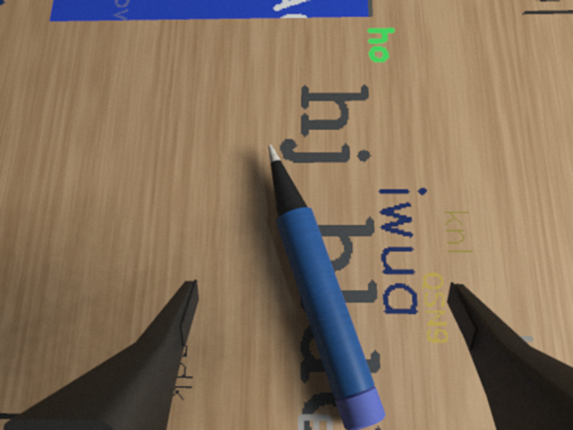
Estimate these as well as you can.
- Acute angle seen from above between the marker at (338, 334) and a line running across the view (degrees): 72 deg
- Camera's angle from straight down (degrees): 16 deg
